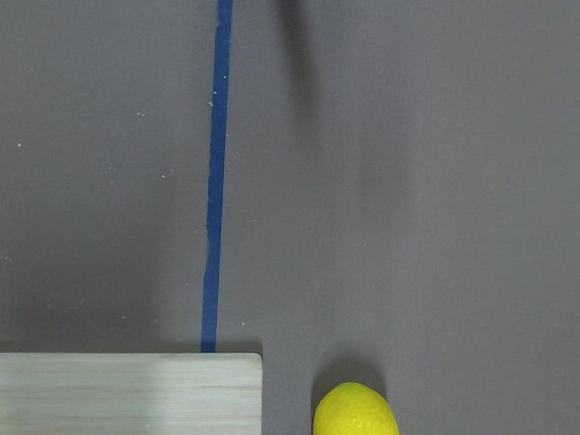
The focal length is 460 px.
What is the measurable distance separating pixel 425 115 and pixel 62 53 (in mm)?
240

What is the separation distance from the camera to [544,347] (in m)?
0.326

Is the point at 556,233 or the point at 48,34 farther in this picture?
the point at 556,233

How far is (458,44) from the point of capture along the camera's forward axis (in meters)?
0.318

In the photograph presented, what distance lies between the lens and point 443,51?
31.7 cm

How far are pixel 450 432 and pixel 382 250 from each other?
0.135 metres

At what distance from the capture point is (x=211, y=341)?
0.997ft

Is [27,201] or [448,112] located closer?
[27,201]

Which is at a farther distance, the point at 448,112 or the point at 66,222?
the point at 448,112

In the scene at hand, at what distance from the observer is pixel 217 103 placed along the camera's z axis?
303mm

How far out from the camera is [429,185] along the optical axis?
31.7cm

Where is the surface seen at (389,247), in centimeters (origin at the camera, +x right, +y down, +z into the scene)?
(6.7, 2.0, 31.5)

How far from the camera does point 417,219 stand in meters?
0.316

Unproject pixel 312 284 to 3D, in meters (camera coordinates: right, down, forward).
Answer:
(0.015, 0.045, 0.310)

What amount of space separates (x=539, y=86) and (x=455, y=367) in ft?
0.660

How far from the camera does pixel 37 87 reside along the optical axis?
0.293m

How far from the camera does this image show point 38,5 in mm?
292

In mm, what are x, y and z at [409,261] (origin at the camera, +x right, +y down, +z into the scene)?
(81, 30, 316)

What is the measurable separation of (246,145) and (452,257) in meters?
0.159

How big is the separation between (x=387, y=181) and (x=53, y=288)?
22.9 cm

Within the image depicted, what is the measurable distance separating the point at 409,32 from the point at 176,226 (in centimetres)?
20.2
